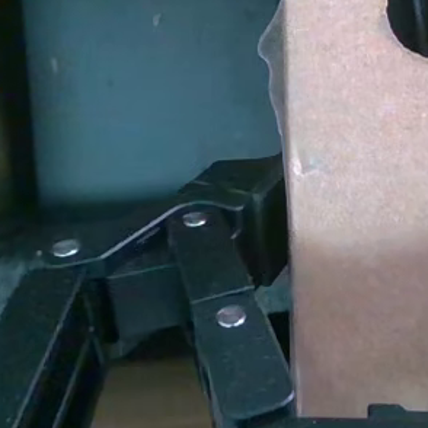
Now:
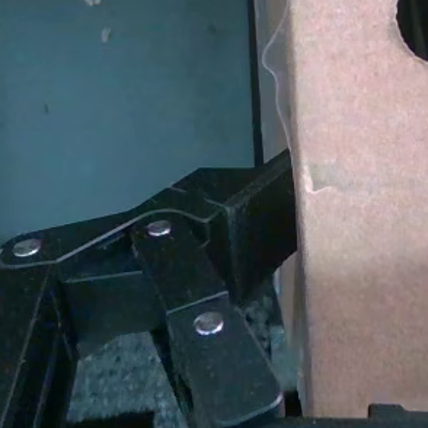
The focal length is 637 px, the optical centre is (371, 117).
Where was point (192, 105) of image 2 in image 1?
[230, 80]
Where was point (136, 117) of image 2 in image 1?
[183, 90]
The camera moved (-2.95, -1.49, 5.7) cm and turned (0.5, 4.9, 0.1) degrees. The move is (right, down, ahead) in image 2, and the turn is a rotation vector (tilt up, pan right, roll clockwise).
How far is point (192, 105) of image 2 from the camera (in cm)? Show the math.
In image 1: (230, 80)
Lens distortion: small
With the camera's turn undone = (230, 80) rotated by (-0.5, -4.9, -0.1) degrees = (172, 85)
Disparity in x = 172 − 192 = -20 px
Pixels from centre = 172 − 371 = -199 px
Depth = (focal length × move right − pixels from centre × move ahead) ÷ disparity = (637 × (-2.95) − (-199) × 5.7) ÷ (-20) = (-1879.15 − (-1134.3)) ÷ (-20) = -744.85 ÷ (-20) = 37.2 cm
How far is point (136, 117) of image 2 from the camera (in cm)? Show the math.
In image 1: (183, 90)
Lens distortion: small
With the camera's turn undone = (183, 90) rotated by (-0.5, -4.9, -0.1) degrees = (122, 95)
Disparity in y = 95 − 117 = -22 px
Pixels from centre = 95 − 117 = -22 px
Depth = (focal length × move down − pixels from centre × move ahead) ÷ disparity = (637 × (-1.49) − (-22) × 5.7) ÷ (-22) = (-949.13 − (-125.4)) ÷ (-22) = -823.73 ÷ (-22) = 37.4 cm
